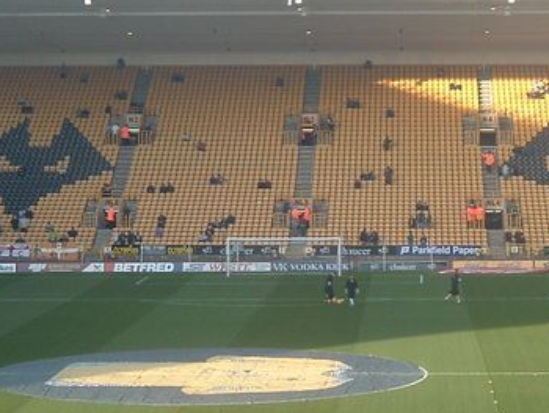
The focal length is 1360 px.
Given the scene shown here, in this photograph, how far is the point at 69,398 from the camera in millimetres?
28546

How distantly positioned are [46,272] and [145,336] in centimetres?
1704

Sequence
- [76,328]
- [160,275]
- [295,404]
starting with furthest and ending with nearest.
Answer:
[160,275]
[76,328]
[295,404]

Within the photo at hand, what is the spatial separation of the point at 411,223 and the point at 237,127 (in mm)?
10703

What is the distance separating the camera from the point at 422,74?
214 ft

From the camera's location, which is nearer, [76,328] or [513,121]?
[76,328]

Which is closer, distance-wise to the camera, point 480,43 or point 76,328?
point 76,328

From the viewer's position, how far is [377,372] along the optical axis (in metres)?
31.2

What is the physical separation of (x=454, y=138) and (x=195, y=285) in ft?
58.2

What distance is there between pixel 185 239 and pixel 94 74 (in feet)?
44.6

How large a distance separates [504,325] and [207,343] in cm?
856

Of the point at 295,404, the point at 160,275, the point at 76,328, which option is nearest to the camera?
the point at 295,404

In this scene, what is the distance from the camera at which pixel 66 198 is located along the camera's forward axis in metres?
59.9

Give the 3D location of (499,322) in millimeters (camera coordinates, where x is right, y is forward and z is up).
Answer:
(6439, 38790, -3320)

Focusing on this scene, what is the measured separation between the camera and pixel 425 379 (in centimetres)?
3036

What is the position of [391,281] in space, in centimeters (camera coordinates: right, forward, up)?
(423, 4915, -272)

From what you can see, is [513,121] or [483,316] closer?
[483,316]

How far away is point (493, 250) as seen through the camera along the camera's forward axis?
5483 centimetres

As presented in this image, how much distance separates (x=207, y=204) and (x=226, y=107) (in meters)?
7.22

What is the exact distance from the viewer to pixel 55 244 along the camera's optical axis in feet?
187

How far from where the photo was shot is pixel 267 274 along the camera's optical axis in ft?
172

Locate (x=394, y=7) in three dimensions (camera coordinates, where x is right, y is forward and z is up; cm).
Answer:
(509, 5788, 845)

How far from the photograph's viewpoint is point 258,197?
2326 inches
